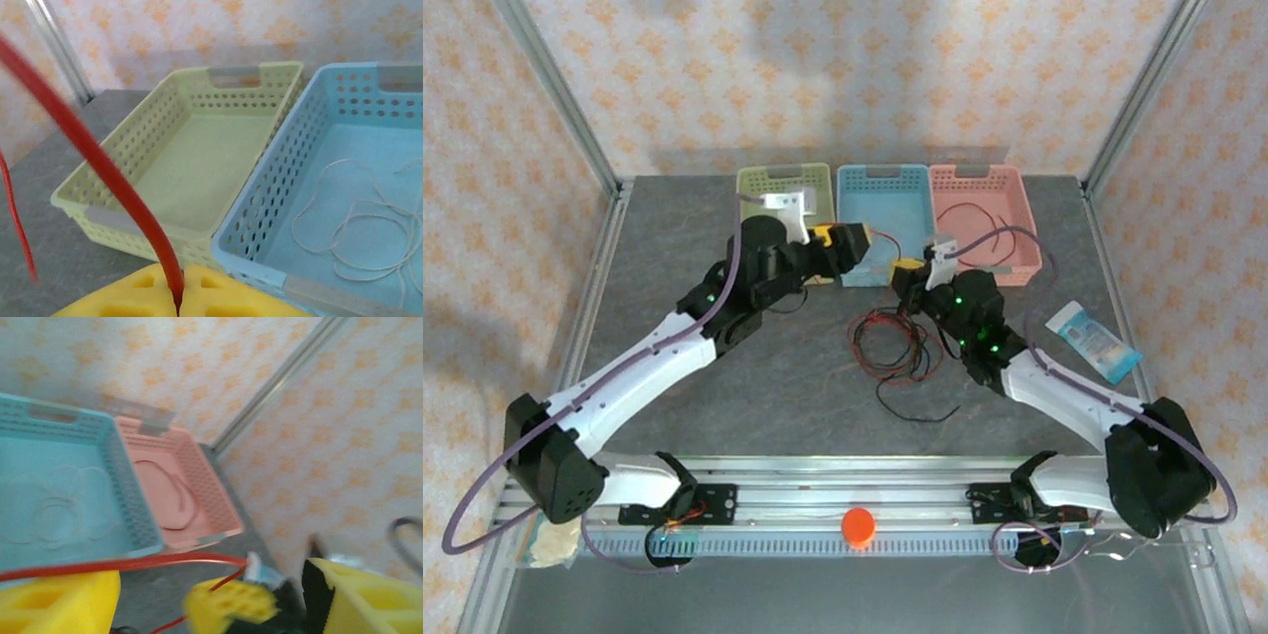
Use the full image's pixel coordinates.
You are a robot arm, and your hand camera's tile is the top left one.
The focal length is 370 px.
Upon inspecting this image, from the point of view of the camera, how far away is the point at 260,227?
13.90 inches

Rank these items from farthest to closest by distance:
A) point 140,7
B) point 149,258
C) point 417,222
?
1. point 140,7
2. point 149,258
3. point 417,222

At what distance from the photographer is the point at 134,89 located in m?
0.770

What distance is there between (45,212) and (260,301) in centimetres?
51.9

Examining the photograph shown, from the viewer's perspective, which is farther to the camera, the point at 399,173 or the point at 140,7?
the point at 140,7

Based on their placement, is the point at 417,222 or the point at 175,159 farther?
the point at 175,159

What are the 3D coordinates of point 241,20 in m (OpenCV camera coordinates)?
(0.044, -0.204, 0.545)

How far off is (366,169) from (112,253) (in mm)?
298

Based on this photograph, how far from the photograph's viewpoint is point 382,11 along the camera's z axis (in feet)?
1.467

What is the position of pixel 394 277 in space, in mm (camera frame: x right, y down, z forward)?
(150, 97, 320)

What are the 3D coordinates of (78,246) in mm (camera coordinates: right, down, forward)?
(-164, 108, 452)

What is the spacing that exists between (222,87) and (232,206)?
0.280 m

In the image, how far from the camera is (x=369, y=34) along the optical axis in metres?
0.472

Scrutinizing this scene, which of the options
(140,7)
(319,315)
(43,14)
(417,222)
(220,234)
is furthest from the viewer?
(43,14)

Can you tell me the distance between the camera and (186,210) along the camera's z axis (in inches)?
17.57

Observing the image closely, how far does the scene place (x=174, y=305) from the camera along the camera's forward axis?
7.2 centimetres

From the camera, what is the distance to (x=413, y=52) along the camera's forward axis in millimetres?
462

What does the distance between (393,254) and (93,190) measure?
322mm

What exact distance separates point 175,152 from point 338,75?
0.240 m

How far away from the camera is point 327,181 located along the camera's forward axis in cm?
42.0

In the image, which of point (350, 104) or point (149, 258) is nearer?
point (149, 258)

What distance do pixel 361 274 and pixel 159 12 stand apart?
0.491 m

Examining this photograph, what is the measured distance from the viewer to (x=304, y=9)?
1.609ft
